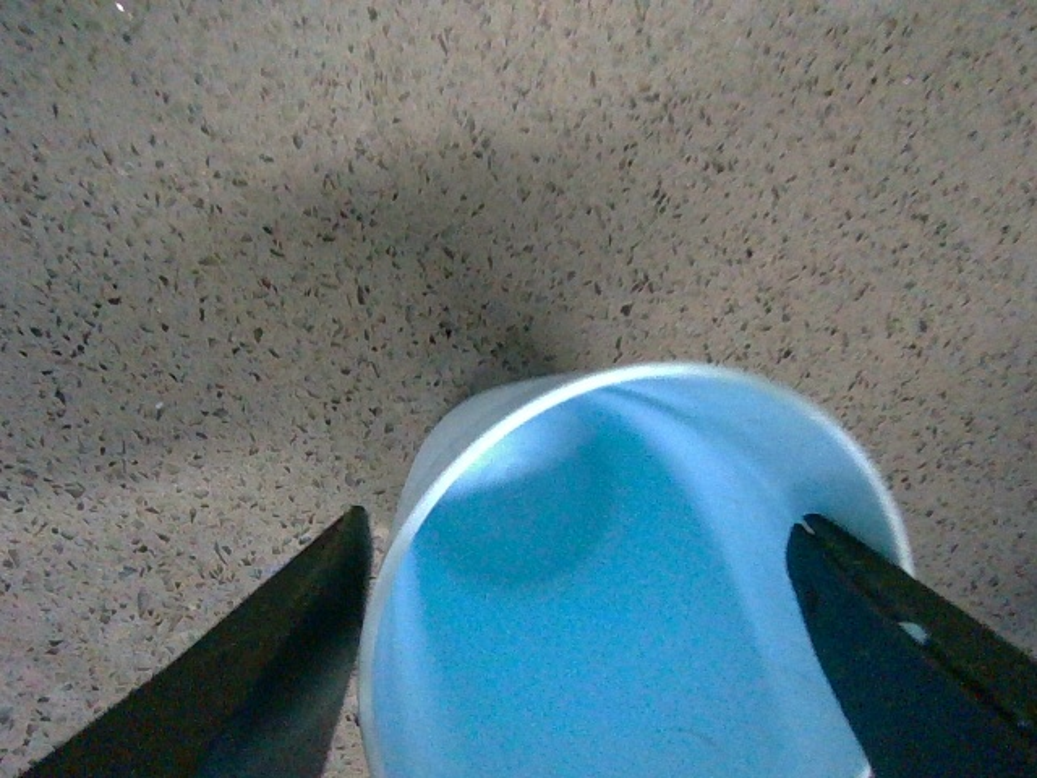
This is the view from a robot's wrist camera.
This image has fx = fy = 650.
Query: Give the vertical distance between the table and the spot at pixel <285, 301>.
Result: ~0.0 inches.
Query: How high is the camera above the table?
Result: ~6.3 inches.
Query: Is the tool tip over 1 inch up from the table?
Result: Yes.
